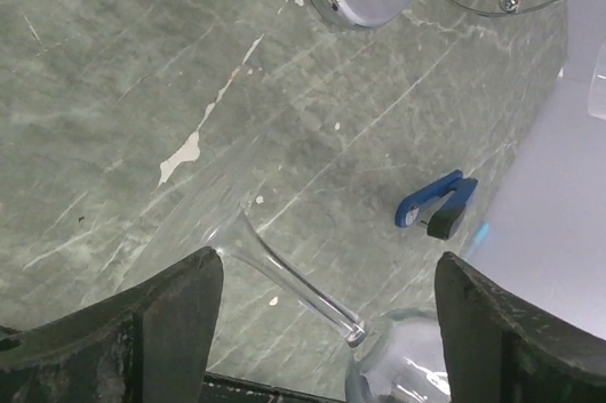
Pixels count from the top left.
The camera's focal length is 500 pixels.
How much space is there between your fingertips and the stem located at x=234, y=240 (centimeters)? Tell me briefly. Roughly 22.4 centimetres.
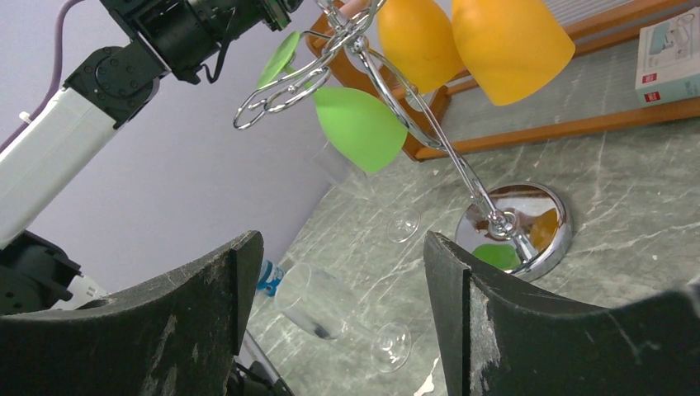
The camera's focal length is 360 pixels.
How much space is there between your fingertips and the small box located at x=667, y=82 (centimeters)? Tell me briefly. Roughly 43.2 centimetres.
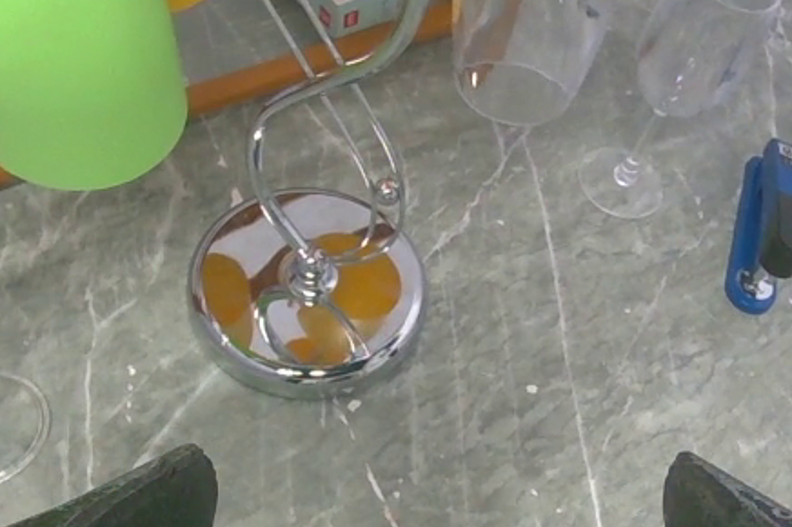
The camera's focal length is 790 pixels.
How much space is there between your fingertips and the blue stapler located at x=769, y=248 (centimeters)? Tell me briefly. Roughly 44.2 centimetres.
